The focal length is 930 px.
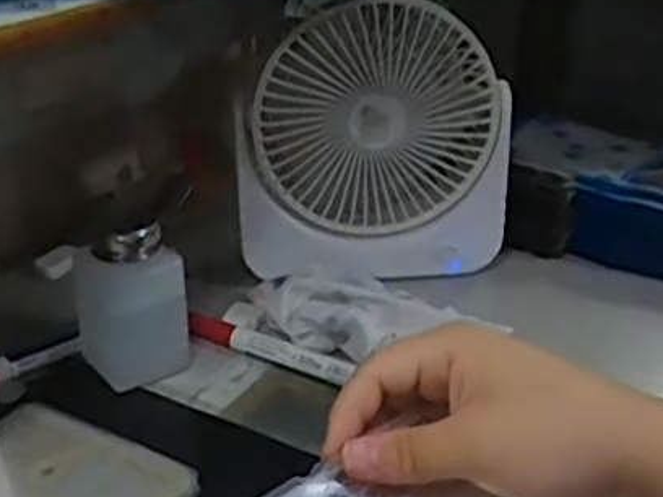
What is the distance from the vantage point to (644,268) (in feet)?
2.325

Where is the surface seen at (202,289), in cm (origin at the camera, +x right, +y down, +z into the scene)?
(-9.7, 3.1, 69.7)

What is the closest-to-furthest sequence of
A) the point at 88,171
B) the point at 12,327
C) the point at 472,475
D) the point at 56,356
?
the point at 472,475 < the point at 56,356 < the point at 12,327 < the point at 88,171

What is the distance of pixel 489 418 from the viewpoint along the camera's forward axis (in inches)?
14.01

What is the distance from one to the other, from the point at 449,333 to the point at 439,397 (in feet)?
0.090

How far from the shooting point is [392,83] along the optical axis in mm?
624

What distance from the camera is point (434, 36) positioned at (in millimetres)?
632

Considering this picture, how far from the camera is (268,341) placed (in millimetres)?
590

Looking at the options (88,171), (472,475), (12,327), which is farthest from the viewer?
(88,171)

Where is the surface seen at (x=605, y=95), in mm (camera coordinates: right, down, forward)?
(256, -144, 875)

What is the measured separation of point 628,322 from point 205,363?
29.7 cm

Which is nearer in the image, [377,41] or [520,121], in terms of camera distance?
[377,41]

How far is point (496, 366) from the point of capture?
1.230 feet

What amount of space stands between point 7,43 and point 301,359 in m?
0.298

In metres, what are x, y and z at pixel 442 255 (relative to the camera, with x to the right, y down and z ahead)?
(0.083, 0.006, 0.694)

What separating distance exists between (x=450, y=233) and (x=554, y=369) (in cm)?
31.9

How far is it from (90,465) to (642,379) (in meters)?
0.357

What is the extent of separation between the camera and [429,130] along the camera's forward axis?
65.1 cm

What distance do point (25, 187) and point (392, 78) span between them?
0.312 meters

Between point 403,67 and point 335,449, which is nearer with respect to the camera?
point 335,449

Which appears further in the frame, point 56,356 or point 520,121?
point 520,121

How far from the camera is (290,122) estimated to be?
2.080 feet

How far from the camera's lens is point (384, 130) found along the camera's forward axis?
0.640 metres
